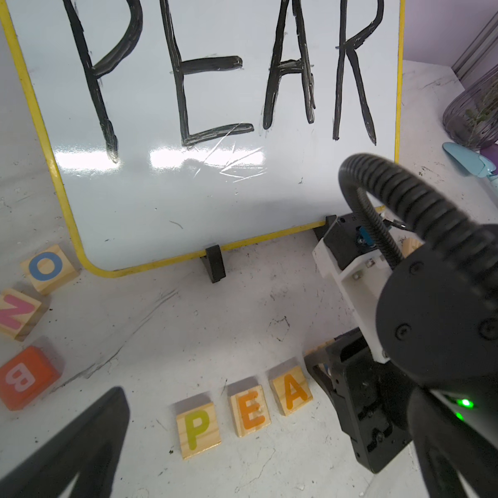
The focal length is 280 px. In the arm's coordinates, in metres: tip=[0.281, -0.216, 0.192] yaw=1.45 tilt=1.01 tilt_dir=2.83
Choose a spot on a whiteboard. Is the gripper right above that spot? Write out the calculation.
Whiteboard: pixel (161, 192)
Where the gripper would land: (217, 409)
Offset right in the image: about -0.069 m
Offset up in the image: about 0.154 m
Image right, in the arm's axes = (cos(yaw), sin(yaw)) = (cos(1.45), sin(1.45)) = (0.121, 0.993)
Image up, in the arm's axes = (-sin(yaw), cos(yaw)) = (-0.993, 0.121)
Move = offset right * image right + offset up * image up = -0.069 * (0.121, 0.993) + 0.154 * (-0.993, 0.121) = (-0.161, -0.050) m
Target = tip + move = (0.281, -0.216) + (-0.161, -0.050) = (0.120, -0.266) m
Length of the move = sqrt((-0.161)^2 + (-0.050)^2) = 0.169 m
Lined up (within 0.02 m)? 0.169 >= 0.02, so no
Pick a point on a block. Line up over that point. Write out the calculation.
Block: pixel (28, 374)
Where the gripper would land: (217, 409)
Offset right in the image: about -0.139 m
Offset up in the image: about 0.020 m
Image right, in the arm's axes = (cos(yaw), sin(yaw)) = (cos(1.45), sin(1.45)) = (0.121, 0.993)
Image up, in the arm's axes = (-sin(yaw), cos(yaw)) = (-0.993, 0.121)
Move = offset right * image right + offset up * image up = -0.139 * (0.121, 0.993) + 0.020 * (-0.993, 0.121) = (-0.037, -0.136) m
Target = tip + move = (0.281, -0.216) + (-0.037, -0.136) = (0.244, -0.352) m
Length of the move = sqrt((-0.037)^2 + (-0.136)^2) = 0.141 m
Already lined up (within 0.02 m)? 0.141 >= 0.02, so no
